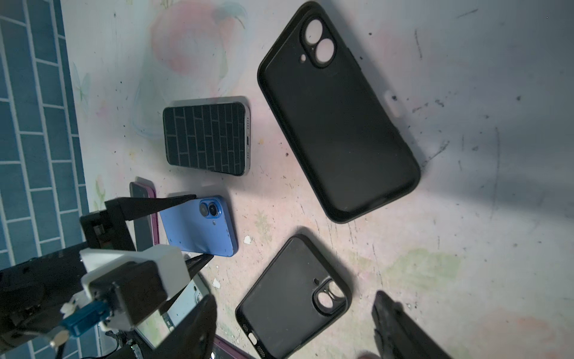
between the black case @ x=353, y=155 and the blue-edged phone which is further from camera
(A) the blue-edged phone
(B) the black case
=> (A)
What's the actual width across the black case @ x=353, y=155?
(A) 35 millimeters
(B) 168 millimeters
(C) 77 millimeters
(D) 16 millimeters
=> (C)
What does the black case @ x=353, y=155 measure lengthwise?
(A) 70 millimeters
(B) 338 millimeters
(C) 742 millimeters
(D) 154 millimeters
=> (D)
